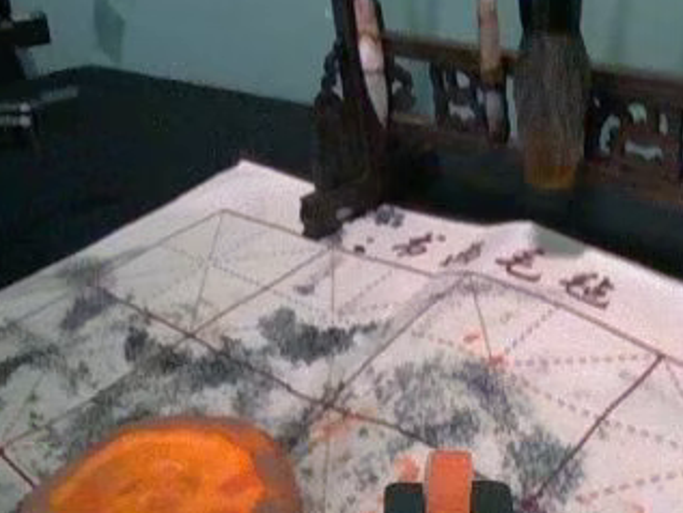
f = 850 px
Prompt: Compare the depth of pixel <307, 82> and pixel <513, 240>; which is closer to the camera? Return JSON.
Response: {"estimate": "pixel <513, 240>"}

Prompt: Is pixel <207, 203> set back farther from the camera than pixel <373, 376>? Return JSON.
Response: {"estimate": true}

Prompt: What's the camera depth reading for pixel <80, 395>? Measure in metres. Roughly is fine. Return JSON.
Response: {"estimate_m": 0.39}

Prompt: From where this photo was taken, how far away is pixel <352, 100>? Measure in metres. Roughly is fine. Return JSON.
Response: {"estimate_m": 0.47}

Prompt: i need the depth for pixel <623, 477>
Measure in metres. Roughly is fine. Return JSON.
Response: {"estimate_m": 0.28}

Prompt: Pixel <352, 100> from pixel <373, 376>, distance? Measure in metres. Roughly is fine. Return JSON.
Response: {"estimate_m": 0.18}

